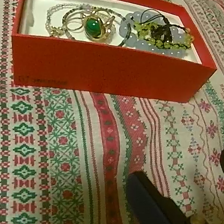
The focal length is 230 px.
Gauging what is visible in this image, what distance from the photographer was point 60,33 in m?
0.180

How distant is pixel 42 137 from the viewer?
0.170 metres

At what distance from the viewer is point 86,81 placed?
19.3cm

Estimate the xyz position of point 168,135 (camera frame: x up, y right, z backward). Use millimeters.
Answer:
(-21, 55, -212)

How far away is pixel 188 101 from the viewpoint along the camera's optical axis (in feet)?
0.801

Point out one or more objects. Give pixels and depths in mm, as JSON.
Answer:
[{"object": "red box", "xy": [107, 69], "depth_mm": 183}]

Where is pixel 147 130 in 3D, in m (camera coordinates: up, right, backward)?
(-0.016, 0.033, -0.207)

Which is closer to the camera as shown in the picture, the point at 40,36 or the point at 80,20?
the point at 40,36

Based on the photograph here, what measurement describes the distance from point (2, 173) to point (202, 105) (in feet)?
0.698

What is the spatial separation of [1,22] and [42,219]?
0.658 ft

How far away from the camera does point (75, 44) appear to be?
154mm

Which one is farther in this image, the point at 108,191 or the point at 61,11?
the point at 61,11

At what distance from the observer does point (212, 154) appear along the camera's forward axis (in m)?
0.221

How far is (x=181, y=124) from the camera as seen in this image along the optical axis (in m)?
0.223

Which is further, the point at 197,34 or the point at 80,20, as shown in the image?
the point at 197,34

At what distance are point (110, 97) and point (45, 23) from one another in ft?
0.289

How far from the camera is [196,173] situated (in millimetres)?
204

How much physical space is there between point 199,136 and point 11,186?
18.2 centimetres
